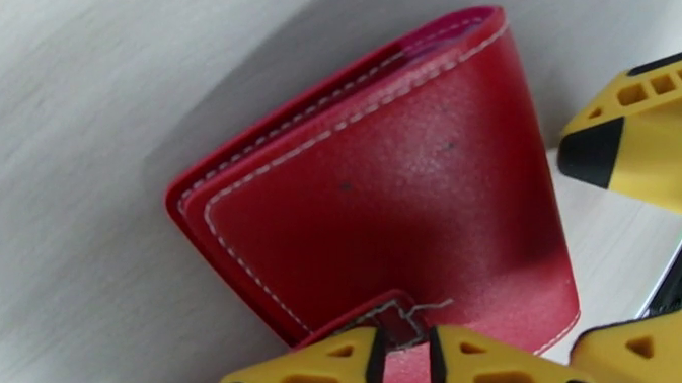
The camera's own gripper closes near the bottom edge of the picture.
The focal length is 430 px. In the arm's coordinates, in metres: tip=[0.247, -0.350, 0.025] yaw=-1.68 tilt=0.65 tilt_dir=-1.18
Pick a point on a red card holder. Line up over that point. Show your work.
Red card holder: at (390, 202)
Going straight down, the gripper lands at: (401, 354)
Gap right in the image: about -0.004 m
Gap up in the image: about 0.040 m
Image right, in the arm's axes = (cos(yaw), sin(yaw)) = (cos(-1.68), sin(-1.68)) = (-0.109, -0.994)
Image up, in the arm's axes = (-sin(yaw), cos(yaw)) = (0.994, -0.109)
Move = gap right * image right + gap up * image up = -0.004 * (-0.109, -0.994) + 0.040 * (0.994, -0.109) = (0.040, 0.000) m
New position = tip + move = (0.247, -0.350) + (0.040, 0.000) = (0.287, -0.350) m
Length of the move = sqrt(0.040^2 + 0.000^2) = 0.040 m
Already lined up (within 0.02 m)? 0.040 >= 0.02, so no
